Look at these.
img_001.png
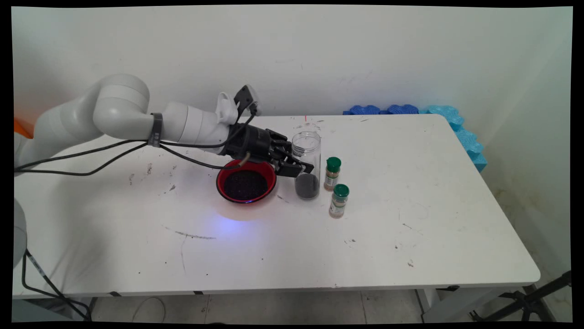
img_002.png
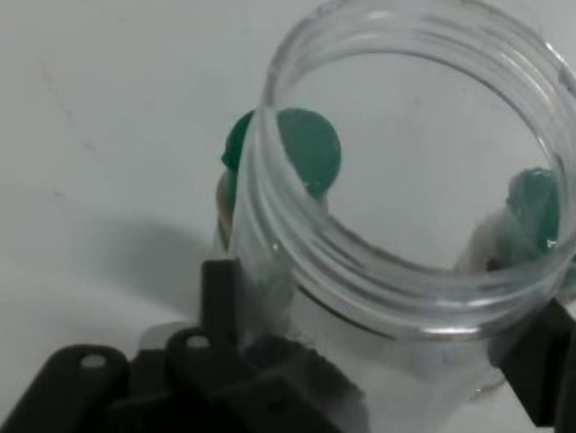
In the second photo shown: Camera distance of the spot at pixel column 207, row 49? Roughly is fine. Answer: 44 cm
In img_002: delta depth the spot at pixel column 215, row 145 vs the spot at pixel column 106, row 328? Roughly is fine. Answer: 6 cm
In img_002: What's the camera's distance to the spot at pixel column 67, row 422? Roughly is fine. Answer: 12 cm
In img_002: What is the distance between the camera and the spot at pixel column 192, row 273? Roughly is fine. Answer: 36 cm
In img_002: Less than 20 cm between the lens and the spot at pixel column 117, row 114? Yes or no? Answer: No
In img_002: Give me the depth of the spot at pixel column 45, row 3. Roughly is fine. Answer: 44 cm
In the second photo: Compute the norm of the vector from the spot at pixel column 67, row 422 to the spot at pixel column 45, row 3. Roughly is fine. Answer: 36 cm
